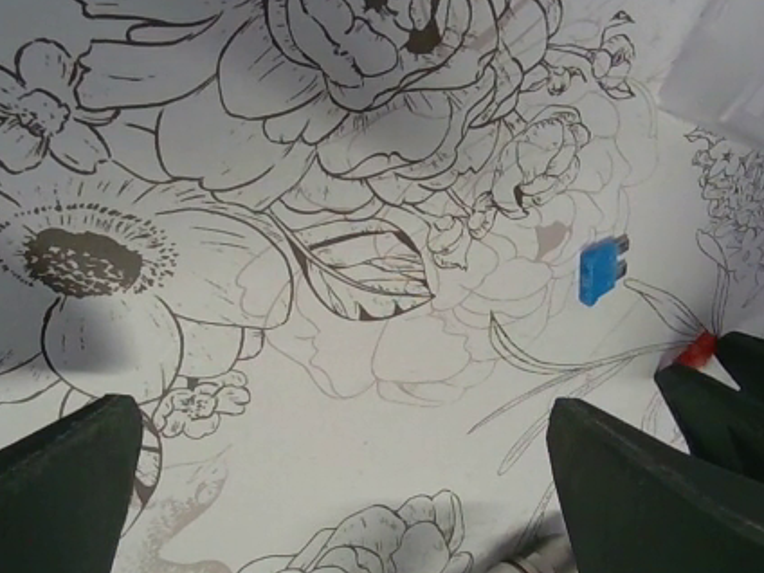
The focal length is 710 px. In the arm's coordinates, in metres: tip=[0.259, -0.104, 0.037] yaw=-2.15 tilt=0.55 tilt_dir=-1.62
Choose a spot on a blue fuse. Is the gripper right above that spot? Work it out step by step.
Blue fuse: at (604, 267)
Where the gripper would land: (261, 330)
Gap right in the picture ≈ 0.113 m
Gap up in the picture ≈ -0.011 m (measured parallel to the ground, though from here the point appears above the landing spot)
Picture right, in the arm's axes = (cos(yaw), sin(yaw)) = (cos(-2.15), sin(-2.15)) = (-0.547, -0.837)
Picture up, in the arm's axes = (-sin(yaw), cos(yaw)) = (0.837, -0.547)
Move = gap right * picture right + gap up * picture up = 0.113 * (-0.547, -0.837) + (-0.011) * (0.837, -0.547) = (-0.071, -0.089) m
Target = tip + move = (0.259, -0.104) + (-0.071, -0.089) = (0.188, -0.193) m
Length of the move = sqrt((-0.071)^2 + (-0.089)^2) = 0.114 m
Lined up (within 0.02 m)? 0.114 >= 0.02, so no
